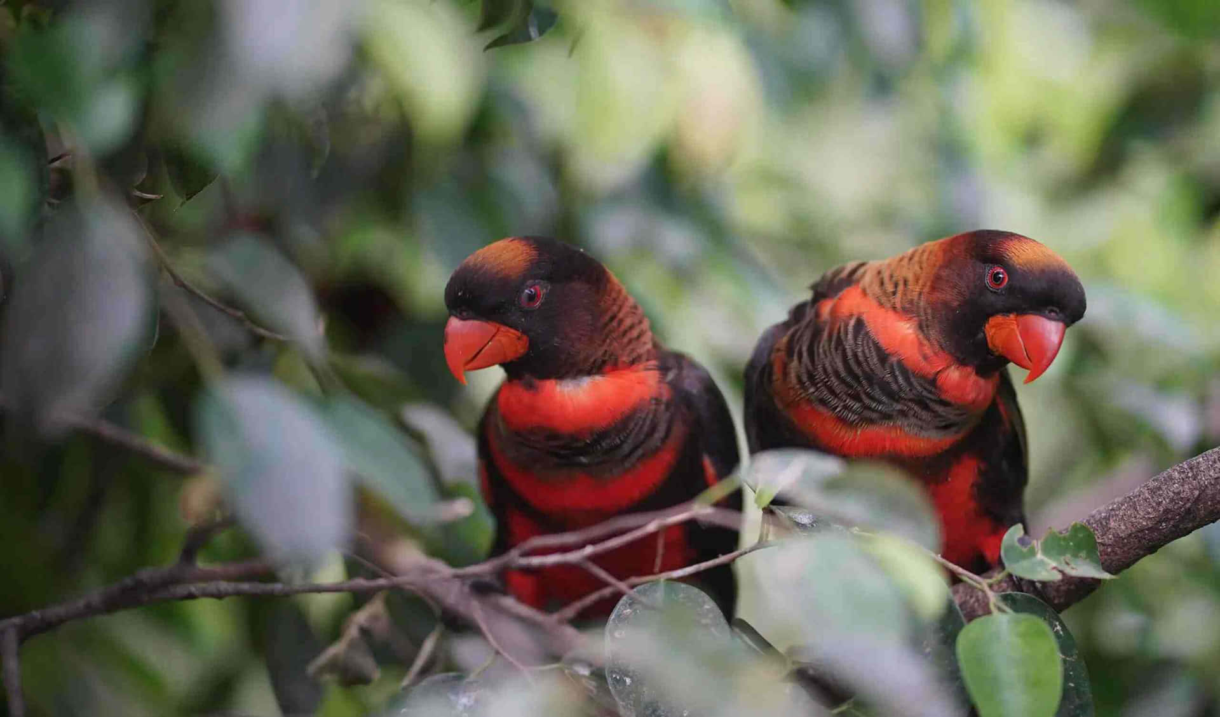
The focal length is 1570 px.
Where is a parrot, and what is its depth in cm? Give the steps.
Position in the image: (587, 420)
Endpoints: (499, 241), (726, 613)
Apparent size = √((726 - 499)² + (613 - 241)²) = 436 px
True size ≈ 17.5 cm
Depth = focal length · true size / apparent size = 1570 · 17.5 / 436 = 63.0 cm
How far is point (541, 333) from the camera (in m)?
0.607
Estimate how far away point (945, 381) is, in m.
0.597
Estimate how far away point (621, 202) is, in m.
0.739
